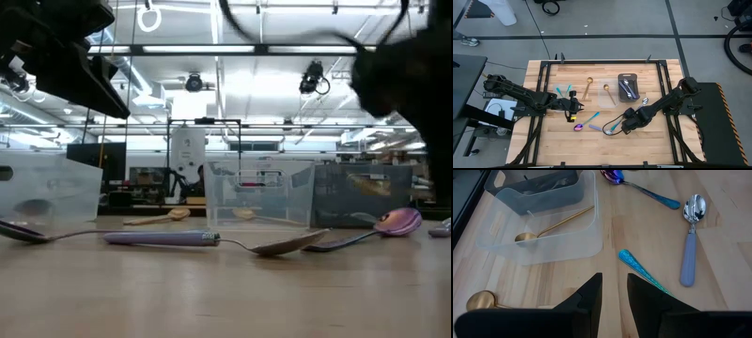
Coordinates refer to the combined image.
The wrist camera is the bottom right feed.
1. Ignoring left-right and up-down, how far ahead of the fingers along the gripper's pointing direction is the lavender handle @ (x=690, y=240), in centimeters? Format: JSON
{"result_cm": 13.8}
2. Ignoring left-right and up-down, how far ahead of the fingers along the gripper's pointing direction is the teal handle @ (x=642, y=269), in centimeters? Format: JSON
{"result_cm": 12.0}
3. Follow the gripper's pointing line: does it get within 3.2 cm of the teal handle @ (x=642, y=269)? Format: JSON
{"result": false}
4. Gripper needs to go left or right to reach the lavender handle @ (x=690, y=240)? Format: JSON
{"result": "right"}
